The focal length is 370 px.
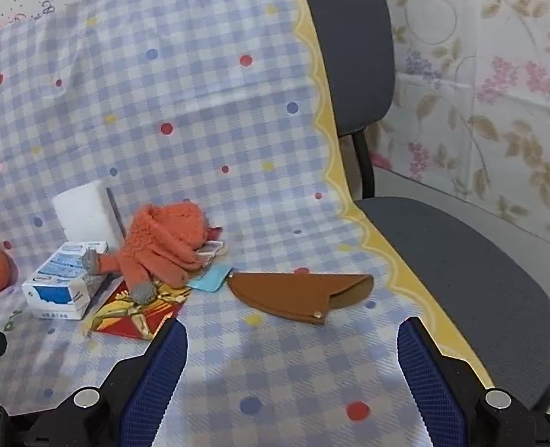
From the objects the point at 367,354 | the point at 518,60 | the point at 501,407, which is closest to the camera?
the point at 501,407

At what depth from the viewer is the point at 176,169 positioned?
0.448 m

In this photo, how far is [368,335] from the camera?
27.0 centimetres

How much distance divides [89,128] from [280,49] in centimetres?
25.8

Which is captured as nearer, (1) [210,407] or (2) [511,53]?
(1) [210,407]

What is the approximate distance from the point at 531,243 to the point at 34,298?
2.050 feet

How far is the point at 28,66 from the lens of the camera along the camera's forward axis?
35.5cm

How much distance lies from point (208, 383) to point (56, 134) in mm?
352

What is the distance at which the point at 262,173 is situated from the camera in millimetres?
468

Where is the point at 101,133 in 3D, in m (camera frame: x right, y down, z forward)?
(-0.218, -0.113, 0.412)

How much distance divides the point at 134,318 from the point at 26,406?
13.2 cm

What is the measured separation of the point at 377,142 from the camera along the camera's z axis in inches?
25.56

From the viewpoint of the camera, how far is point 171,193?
0.457 m

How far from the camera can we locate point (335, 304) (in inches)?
11.95

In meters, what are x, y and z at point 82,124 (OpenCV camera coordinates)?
(-0.242, -0.124, 0.402)

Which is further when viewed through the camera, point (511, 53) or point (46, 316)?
point (511, 53)

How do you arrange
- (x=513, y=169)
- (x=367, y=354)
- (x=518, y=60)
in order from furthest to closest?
1. (x=513, y=169)
2. (x=518, y=60)
3. (x=367, y=354)

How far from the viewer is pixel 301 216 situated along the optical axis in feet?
1.505

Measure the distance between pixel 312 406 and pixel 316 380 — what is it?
22mm

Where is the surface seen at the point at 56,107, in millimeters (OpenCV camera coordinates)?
(-273, -145, 379)

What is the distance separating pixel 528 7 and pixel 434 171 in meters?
0.310

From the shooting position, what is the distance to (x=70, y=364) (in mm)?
264

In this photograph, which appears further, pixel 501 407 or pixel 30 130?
pixel 30 130
